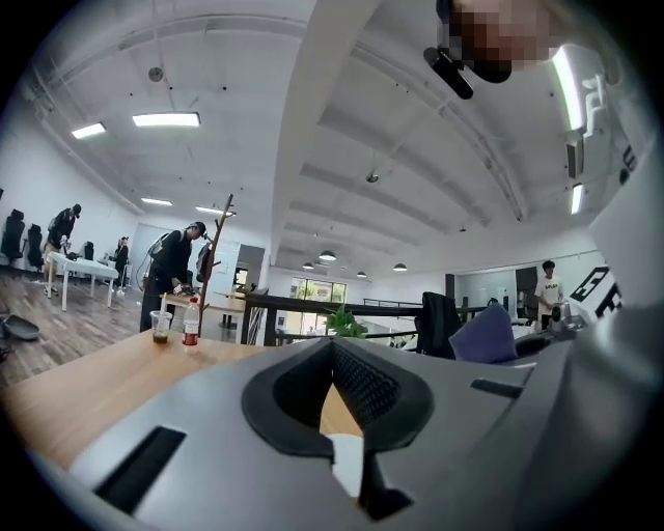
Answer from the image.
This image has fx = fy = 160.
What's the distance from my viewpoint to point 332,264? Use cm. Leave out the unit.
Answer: 658.6
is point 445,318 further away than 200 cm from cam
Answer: No.
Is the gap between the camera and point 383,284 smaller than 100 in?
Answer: No.
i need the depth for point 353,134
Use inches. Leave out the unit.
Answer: 84.1
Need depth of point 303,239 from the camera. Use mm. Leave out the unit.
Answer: 6153
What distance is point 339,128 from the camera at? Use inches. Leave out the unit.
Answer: 81.2
